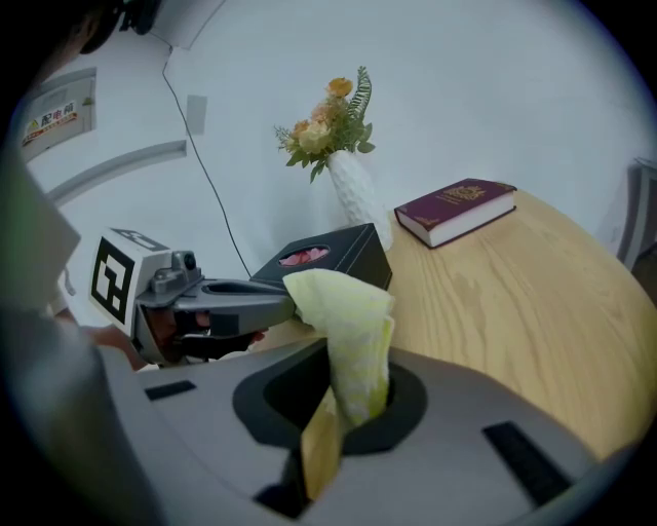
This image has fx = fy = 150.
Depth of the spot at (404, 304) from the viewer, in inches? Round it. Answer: 7
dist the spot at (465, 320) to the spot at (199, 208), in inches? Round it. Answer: 35
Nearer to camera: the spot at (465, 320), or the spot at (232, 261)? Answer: spot at (465, 320)
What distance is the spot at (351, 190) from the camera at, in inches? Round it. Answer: 9
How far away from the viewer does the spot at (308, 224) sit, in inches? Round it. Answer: 24
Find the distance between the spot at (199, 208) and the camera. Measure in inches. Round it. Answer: 21
